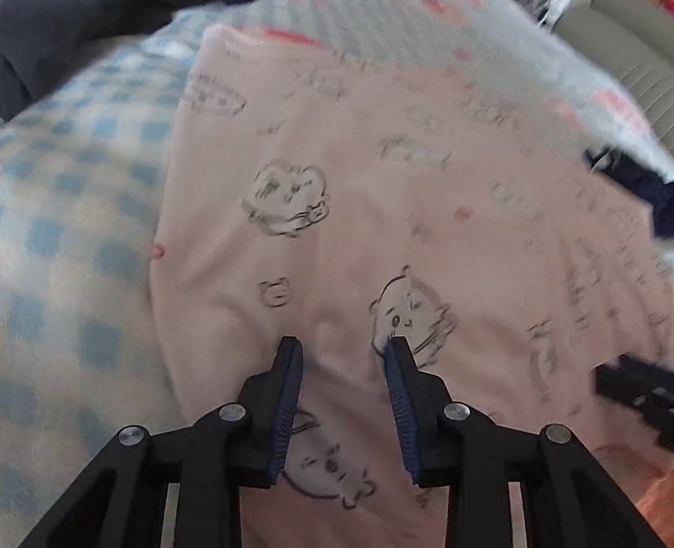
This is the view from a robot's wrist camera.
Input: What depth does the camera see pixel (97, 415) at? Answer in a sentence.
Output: It's roughly 8.0 cm from the lens.
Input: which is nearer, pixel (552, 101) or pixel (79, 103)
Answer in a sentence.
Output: That would be pixel (79, 103).
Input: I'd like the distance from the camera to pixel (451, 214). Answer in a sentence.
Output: It's 17.3 cm away.
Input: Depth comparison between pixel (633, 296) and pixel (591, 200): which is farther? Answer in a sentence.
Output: Pixel (591, 200) lies farther out.
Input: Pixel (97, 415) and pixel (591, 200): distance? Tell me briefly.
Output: approx 40.9 cm
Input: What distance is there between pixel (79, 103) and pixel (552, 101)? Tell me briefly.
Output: Best guess: 69.7 cm.
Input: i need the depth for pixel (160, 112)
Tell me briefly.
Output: Roughly 15.3 cm from the viewpoint.
